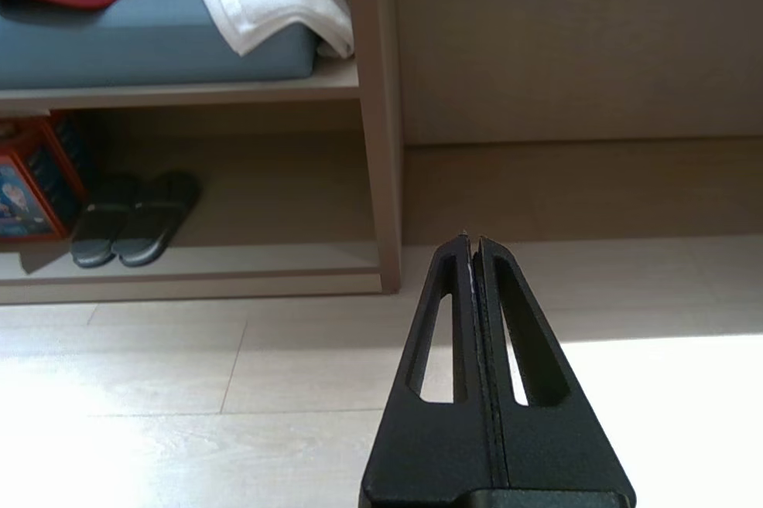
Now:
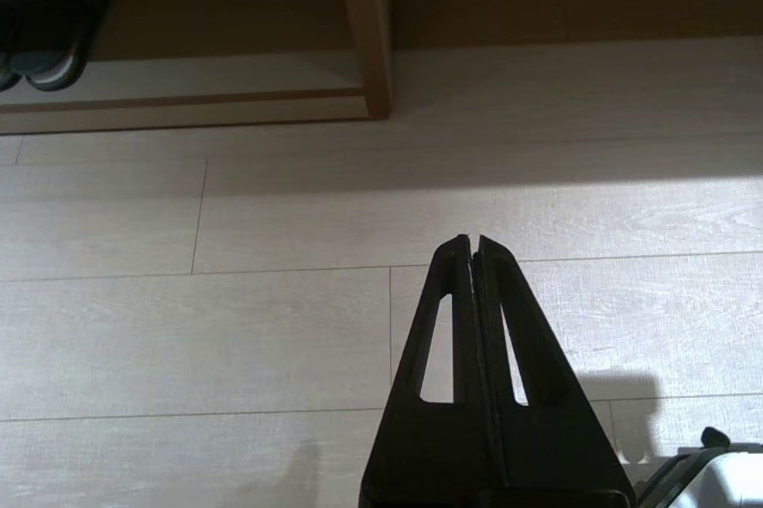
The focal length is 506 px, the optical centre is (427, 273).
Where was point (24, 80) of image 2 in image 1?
[117, 259]
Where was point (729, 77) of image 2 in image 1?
[667, 265]
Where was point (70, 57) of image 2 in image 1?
[156, 243]
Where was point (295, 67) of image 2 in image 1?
[327, 253]
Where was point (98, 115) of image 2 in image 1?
[166, 286]
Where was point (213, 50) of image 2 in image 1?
[265, 241]
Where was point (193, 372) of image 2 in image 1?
[209, 501]
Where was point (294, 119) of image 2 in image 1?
[322, 292]
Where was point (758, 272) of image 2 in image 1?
[718, 414]
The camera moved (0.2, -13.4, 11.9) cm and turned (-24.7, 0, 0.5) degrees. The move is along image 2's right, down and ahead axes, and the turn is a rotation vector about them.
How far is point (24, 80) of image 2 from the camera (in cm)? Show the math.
Same point in image 1: (117, 259)
Lens distortion: small
Without the rotation = (117, 259) rotated by (24.7, 0, -0.5) degrees = (81, 26)
Shift in x = 81 - 24 = 57 px
Pixels from centre = 81 - 427 = -346 px
Depth = (focal length · move right - pixels from centre · move ahead) / shift = (506 · 0.2 - (-346) · 11.9) / 57 = (101.2 - (-4117.4)) / 57 = 4218.6 / 57 = 74.0 cm
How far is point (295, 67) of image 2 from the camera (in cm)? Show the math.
Same point in image 1: (327, 253)
Lens distortion: small
Without the rotation = (327, 253) rotated by (24.7, 0, -0.5) degrees = (314, 17)
Shift in y = 17 - 67 = -50 px
Pixels from centre = 17 - 273 = -256 px
Depth = (focal length · move down - pixels from centre · move ahead) / shift = (506 · (-13.4) - (-256) · 11.9) / (-50) = (-6780.4 - (-3046.4)) / (-50) = -3734 / (-50) = 74.7 cm
